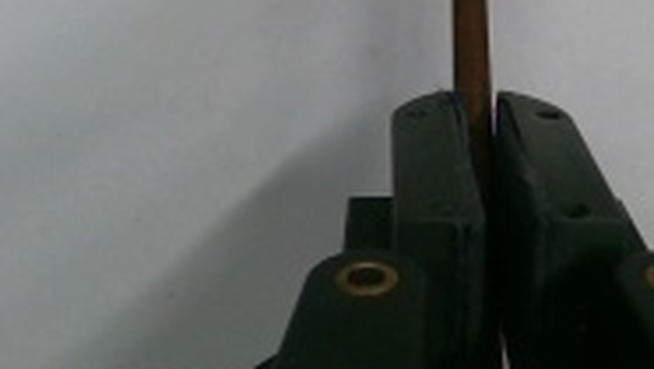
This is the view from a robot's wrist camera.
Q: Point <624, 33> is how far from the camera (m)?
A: Around 0.133 m.
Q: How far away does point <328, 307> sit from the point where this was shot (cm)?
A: Close to 6.9 cm.
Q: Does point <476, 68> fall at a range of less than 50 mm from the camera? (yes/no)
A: no
